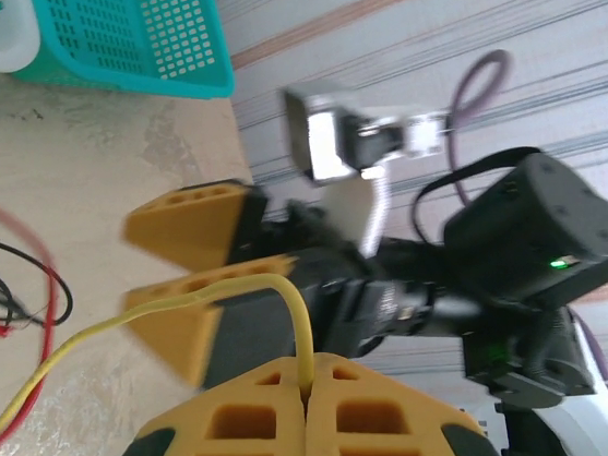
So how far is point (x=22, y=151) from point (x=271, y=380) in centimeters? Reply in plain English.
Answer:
The straight-line distance between point (x=22, y=151) and point (x=271, y=380) is 40.8 cm.
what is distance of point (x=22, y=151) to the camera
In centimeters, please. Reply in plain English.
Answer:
The photo places point (x=22, y=151) at a depth of 38.5 cm.
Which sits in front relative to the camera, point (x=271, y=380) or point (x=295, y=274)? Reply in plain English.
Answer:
Comparing point (x=271, y=380) and point (x=295, y=274), the smaller distance from the camera belongs to point (x=271, y=380).
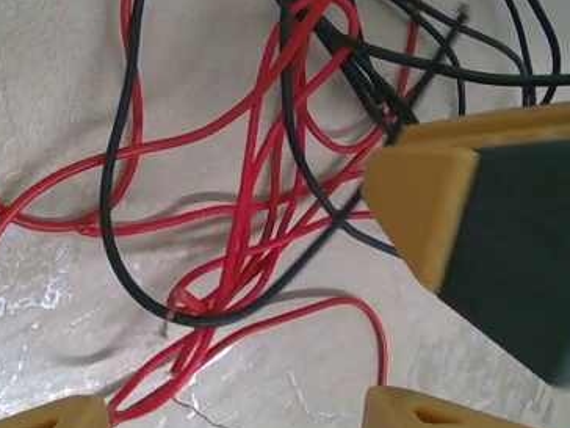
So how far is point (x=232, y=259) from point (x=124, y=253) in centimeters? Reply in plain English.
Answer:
The straight-line distance between point (x=232, y=259) and point (x=124, y=253) is 3.8 cm.
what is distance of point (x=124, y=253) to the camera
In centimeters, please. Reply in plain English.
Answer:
The photo places point (x=124, y=253) at a depth of 19.7 cm.
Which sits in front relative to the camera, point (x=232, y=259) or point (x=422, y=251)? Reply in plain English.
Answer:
Comparing point (x=232, y=259) and point (x=422, y=251), the smaller distance from the camera belongs to point (x=422, y=251).
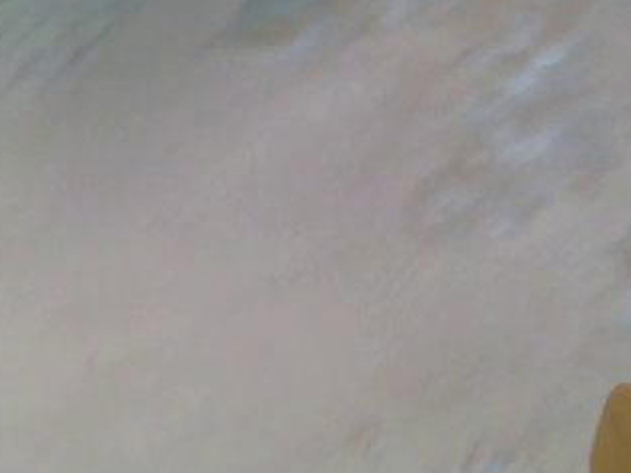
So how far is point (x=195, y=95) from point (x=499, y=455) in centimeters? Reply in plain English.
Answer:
The straight-line distance between point (x=195, y=95) and point (x=499, y=455) is 13.4 cm.
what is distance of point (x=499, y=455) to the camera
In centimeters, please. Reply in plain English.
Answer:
The photo places point (x=499, y=455) at a depth of 22.0 cm.
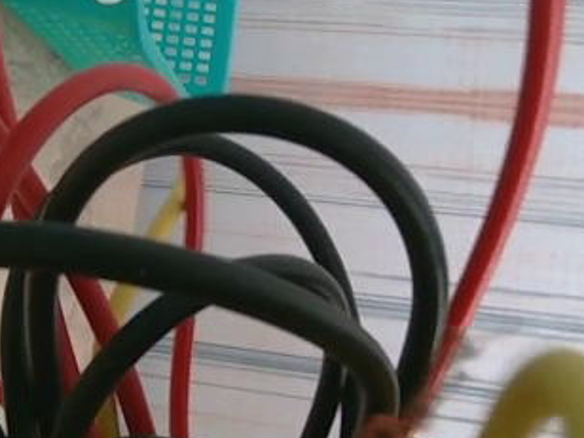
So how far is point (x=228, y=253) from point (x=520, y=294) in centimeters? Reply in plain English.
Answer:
The straight-line distance between point (x=228, y=253) and point (x=520, y=294) is 30.7 cm.
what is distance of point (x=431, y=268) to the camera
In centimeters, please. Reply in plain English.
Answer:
The photo places point (x=431, y=268) at a depth of 8.7 cm.
